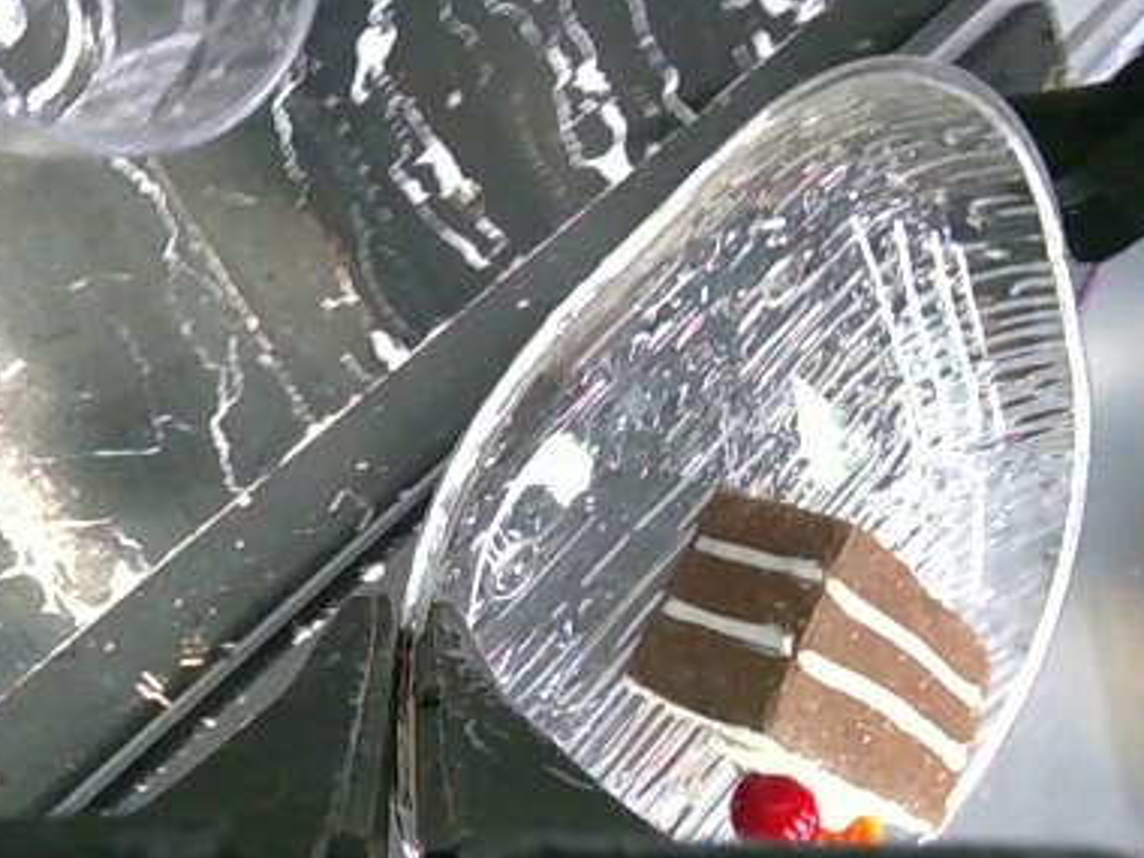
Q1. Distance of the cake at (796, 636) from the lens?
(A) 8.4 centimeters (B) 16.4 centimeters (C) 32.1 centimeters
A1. B

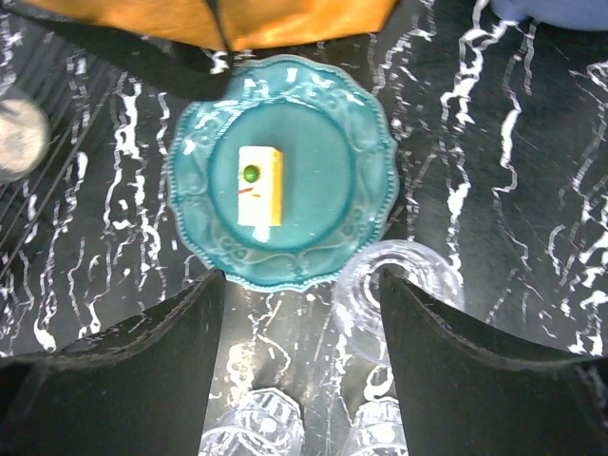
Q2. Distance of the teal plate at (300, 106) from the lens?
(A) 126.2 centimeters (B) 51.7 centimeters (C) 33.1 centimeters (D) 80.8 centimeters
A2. C

